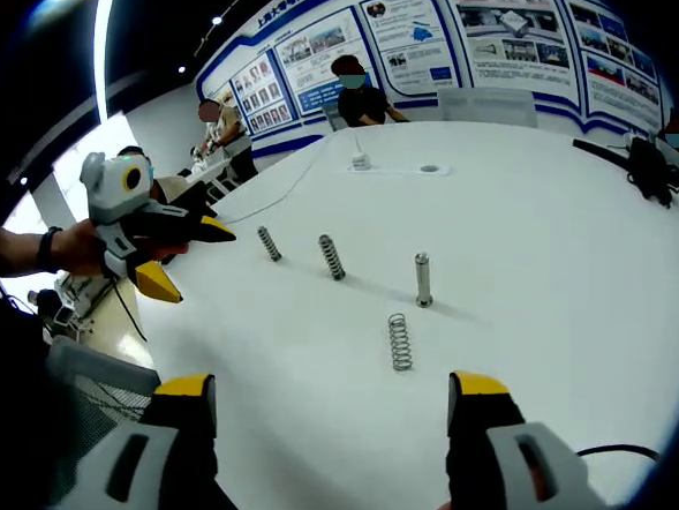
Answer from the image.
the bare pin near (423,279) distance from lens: 20 cm
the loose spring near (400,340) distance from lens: 20 cm
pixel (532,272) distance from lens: 20 cm
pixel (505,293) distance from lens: 20 cm
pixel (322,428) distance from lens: 16 cm
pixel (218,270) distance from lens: 40 cm
